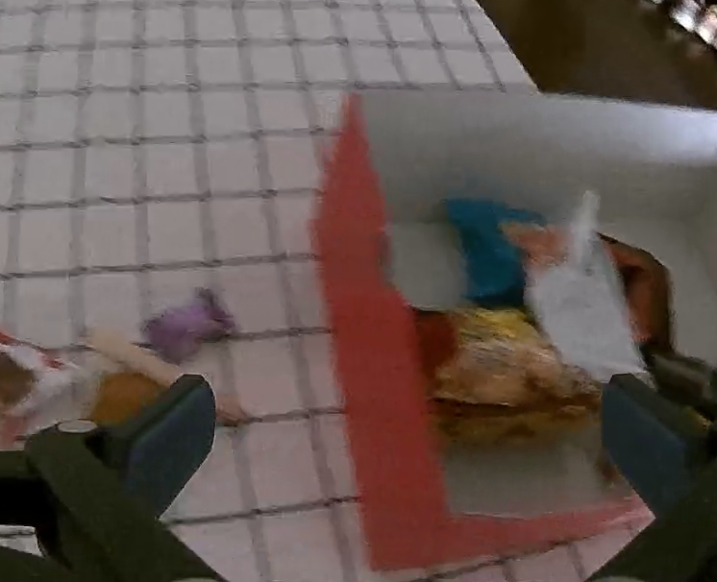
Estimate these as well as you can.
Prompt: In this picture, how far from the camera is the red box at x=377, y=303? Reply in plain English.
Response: The camera sees the red box at x=377, y=303 at a depth of 30.1 cm.

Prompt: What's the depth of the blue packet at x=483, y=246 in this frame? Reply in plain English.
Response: From where the picture was taken, the blue packet at x=483, y=246 is about 40.2 cm away.

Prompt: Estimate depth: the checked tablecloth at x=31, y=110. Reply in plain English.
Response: The checked tablecloth at x=31, y=110 appears at a camera distance of 42.1 cm.

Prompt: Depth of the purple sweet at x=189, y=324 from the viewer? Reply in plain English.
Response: Looking through the camera, the purple sweet at x=189, y=324 is about 36.3 cm away.

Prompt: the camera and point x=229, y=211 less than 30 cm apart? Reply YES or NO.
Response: NO.

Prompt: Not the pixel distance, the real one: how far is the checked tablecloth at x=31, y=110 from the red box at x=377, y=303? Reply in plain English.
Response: The Euclidean distance from the checked tablecloth at x=31, y=110 to the red box at x=377, y=303 measures 27.7 cm.

